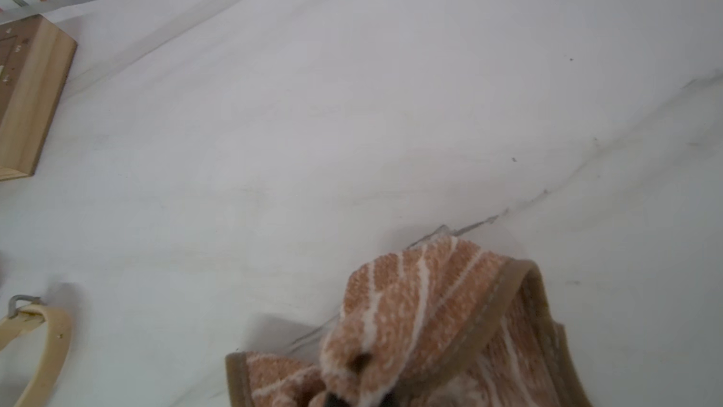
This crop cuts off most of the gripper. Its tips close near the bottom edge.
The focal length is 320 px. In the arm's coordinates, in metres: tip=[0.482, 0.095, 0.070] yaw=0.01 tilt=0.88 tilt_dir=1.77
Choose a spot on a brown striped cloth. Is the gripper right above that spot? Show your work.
Brown striped cloth: at (430, 318)
Where the gripper would land: (359, 378)
Offset right in the picture ≈ 0.022 m
Offset up in the picture ≈ 0.015 m
Picture right, in the arm's axes = (cos(yaw), sin(yaw)) = (cos(0.01), sin(0.01)) = (1.000, 0.010)
Picture up, in the arm's axes = (-sin(yaw), cos(yaw)) = (-0.010, 1.000)
Move = offset right × picture right + offset up × picture up = 0.022 × (1.000, 0.010) + 0.015 × (-0.010, 1.000) = (0.022, 0.015) m
Goal = tip + move = (0.482, 0.095) + (0.022, 0.015) = (0.504, 0.110) m
Length of the move = √(0.022² + 0.015²) = 0.027 m
Lined up (within 0.02 m)? 0.027 ≥ 0.02, so no
